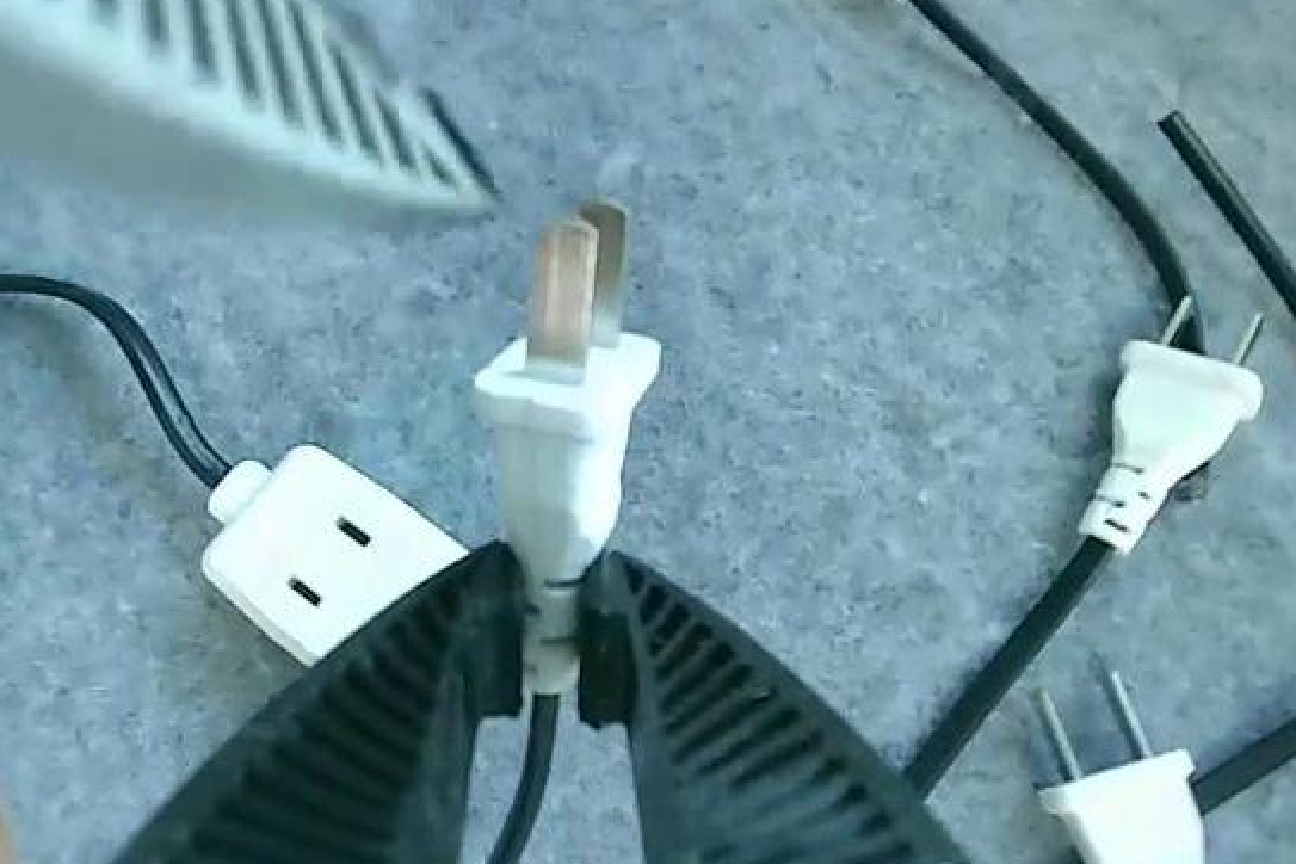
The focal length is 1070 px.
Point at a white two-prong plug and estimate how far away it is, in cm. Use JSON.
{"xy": [1130, 815], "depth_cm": 17.3}
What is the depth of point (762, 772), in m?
0.091
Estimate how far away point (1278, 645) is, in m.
0.195
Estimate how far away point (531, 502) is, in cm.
11.4
